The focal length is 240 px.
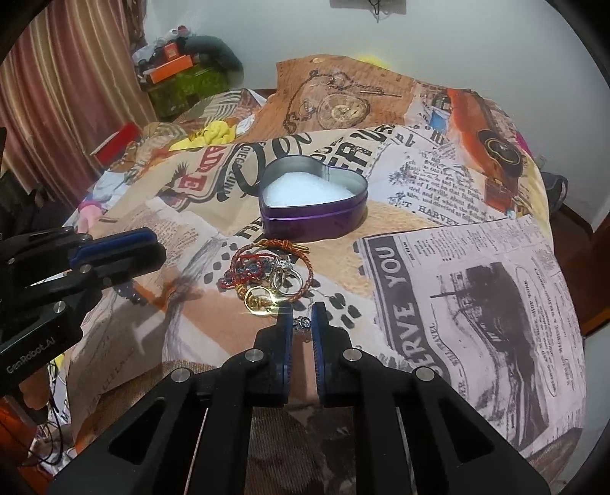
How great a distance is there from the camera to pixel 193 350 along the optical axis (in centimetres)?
12.0

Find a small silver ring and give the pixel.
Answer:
[304,324]

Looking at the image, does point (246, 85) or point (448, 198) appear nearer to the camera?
point (448, 198)

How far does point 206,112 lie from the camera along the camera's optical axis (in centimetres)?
90.0

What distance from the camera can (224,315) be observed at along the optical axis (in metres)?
0.146

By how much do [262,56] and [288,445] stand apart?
178.4 centimetres

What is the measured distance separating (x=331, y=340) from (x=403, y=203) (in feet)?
0.608

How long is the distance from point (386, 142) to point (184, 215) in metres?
0.286

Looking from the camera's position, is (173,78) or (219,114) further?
(173,78)

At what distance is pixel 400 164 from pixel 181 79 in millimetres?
1525

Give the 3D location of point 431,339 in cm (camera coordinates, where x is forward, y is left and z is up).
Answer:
(13.1, -8.9, -5.9)

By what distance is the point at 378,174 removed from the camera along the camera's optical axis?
257 mm

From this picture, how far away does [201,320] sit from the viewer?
140 mm

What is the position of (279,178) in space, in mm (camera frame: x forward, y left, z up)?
(231, 19, 74)

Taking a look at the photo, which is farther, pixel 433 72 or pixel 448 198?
pixel 433 72

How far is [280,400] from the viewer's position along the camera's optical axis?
0.065 m

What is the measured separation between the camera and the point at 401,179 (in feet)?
0.797

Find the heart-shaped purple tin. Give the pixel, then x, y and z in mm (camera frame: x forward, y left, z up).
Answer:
(313, 225), at (186, -13, 21)

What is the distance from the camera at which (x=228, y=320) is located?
0.472ft
